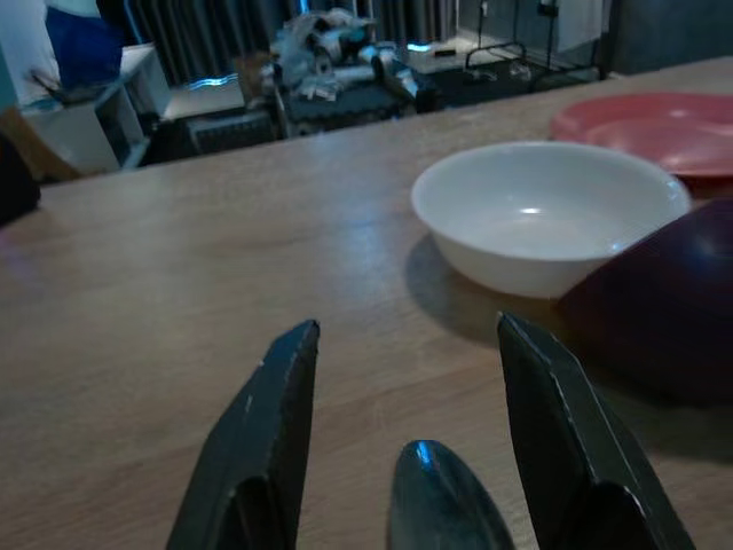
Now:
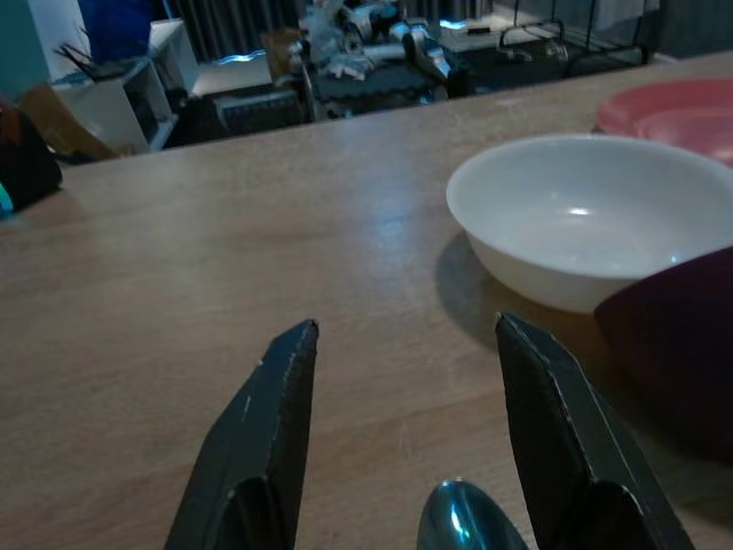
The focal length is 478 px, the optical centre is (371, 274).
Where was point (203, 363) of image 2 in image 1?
[188, 359]
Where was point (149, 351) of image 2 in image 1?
[136, 351]
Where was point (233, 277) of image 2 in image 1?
[214, 282]
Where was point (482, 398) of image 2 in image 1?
[450, 375]
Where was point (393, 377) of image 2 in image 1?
[367, 362]
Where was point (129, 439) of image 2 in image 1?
[121, 430]
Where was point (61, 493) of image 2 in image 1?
[56, 481]
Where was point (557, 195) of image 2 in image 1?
[513, 196]
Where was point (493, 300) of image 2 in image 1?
[457, 291]
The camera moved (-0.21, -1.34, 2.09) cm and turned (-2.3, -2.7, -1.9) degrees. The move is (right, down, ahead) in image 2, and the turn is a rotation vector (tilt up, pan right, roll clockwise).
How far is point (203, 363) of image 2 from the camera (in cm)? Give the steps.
In image 1: (188, 359)
Lens distortion: small
Without the rotation = (188, 359) rotated by (2.3, 2.7, 1.9) degrees = (212, 332)
Shift in y = 332 - 363 = -31 px
Pixels from centre = 332 - 274 = 58 px
Depth = (focal length × move down - pixels from centre × move ahead) / shift = (478 × (-1.34) - 58 × 2.09) / (-31) = (-640.52 - 121.22) / (-31) = -761.74 / (-31) = 24.6 cm
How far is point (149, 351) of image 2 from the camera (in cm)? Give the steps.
In image 1: (136, 351)
Lens distortion: small
Without the rotation = (136, 351) rotated by (2.3, 2.7, 1.9) degrees = (162, 323)
Shift in y = 323 - 351 = -28 px
Pixels from centre = 323 - 274 = 49 px
Depth = (focal length × move down - pixels from centre × move ahead) / shift = (478 × (-1.34) - 49 × 2.09) / (-28) = (-640.52 - 102.41) / (-28) = -742.93 / (-28) = 26.5 cm
